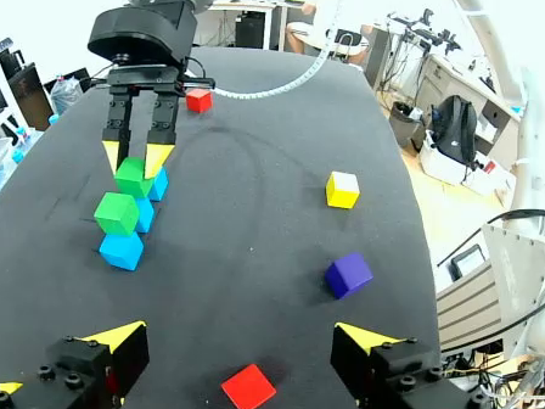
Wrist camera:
direct distance the spot at column 86, row 278–the spot at column 237, row 255 (inches)	6
est. distance the spot at column 212, row 195 to the spot at column 123, row 229 (inches)	5
the spot at column 369, row 69 to the spot at column 97, row 345 dist (inches)	119
z offset the spot at column 123, row 229 from the spot at column 97, row 345 (inches)	6
farther object (the spot at column 237, row 255 | the spot at column 212, row 195)	spot at column 212, row 195
depth reading for the spot at column 296, row 309 (inches)	9
the spot at column 369, row 69 distance from viewpoint (inches)	95
the spot at column 86, row 278 observed depth (inches)	8
